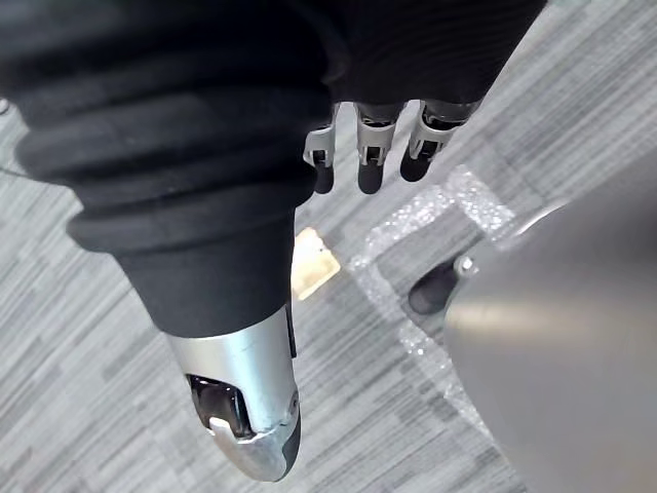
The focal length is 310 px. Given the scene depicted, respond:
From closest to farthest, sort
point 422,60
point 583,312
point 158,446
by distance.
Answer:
point 422,60 → point 583,312 → point 158,446

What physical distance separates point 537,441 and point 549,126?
594 mm

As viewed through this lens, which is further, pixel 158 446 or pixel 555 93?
pixel 158 446

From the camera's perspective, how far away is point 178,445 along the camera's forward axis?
27.37 inches

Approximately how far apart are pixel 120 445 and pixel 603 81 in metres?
1.231

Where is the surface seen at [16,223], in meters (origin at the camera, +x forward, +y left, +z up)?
(0.910, 0.886, 0.095)

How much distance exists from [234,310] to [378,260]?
1.853ft

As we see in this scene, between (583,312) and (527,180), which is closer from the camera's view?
(583,312)

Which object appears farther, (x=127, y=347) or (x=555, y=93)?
(x=127, y=347)

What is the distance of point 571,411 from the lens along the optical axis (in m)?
0.114

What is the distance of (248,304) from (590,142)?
0.690 meters

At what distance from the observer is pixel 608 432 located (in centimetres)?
10.0

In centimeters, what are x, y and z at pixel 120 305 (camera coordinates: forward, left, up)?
(77.3, 49.0, -12.3)

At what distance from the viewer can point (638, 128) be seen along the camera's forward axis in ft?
1.651

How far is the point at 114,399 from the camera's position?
2.473ft

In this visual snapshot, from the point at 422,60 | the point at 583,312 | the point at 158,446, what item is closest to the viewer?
the point at 422,60

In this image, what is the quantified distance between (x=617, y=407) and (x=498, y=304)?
1.81 inches

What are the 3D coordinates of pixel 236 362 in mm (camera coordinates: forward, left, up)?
(63, 17, -22)

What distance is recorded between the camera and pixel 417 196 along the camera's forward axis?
59.2 centimetres

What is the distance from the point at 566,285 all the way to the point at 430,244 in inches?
18.49

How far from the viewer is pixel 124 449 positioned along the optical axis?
733mm

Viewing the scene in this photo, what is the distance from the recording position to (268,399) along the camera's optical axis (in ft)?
0.235

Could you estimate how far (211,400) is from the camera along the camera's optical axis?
6.8 centimetres
